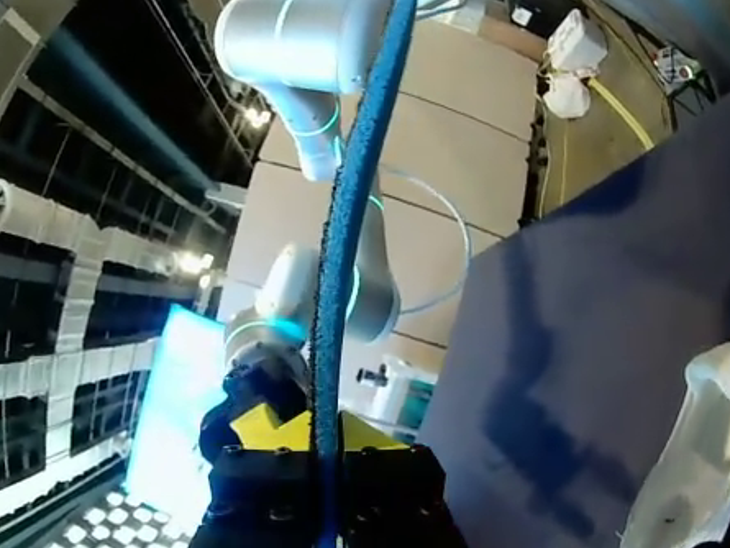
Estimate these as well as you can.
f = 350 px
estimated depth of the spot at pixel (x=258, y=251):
2.14 m
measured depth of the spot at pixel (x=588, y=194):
0.47 m
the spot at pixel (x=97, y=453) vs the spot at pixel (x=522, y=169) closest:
the spot at pixel (x=522, y=169)
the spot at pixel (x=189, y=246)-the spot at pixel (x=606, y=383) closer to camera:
the spot at pixel (x=606, y=383)
